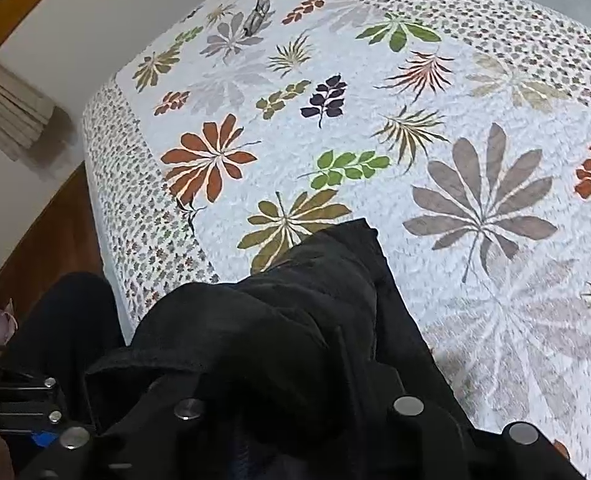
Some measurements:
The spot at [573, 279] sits 30 centimetres from the camera.
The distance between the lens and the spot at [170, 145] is 62 centimetres.
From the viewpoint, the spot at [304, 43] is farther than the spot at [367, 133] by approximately 13 centimetres.
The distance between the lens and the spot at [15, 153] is 112 centimetres.
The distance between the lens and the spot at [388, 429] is 8 centimetres.
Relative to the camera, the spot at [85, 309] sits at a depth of 50 centimetres.
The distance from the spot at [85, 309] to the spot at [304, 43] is 57 centimetres.
